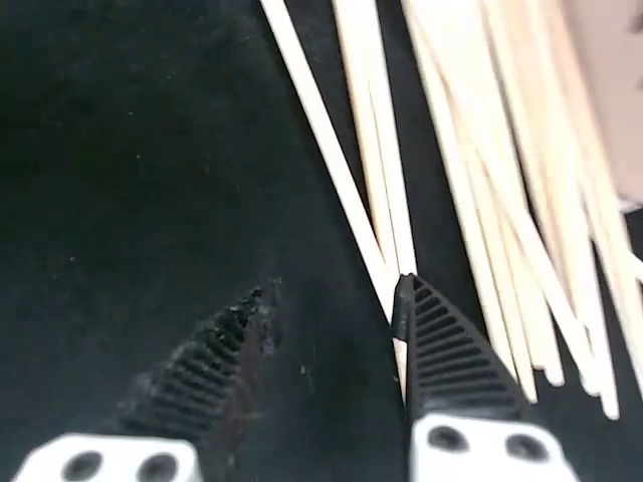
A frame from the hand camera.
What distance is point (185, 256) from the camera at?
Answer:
Roughly 13.9 cm from the viewpoint.
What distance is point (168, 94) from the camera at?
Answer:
Roughly 13.0 cm from the viewpoint.
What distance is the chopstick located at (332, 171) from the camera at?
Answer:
Roughly 13.9 cm from the viewpoint.
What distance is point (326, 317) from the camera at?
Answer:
Roughly 14.9 cm from the viewpoint.
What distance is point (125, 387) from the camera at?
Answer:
Roughly 14.3 cm from the viewpoint.
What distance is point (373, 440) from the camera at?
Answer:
Roughly 16.0 cm from the viewpoint.
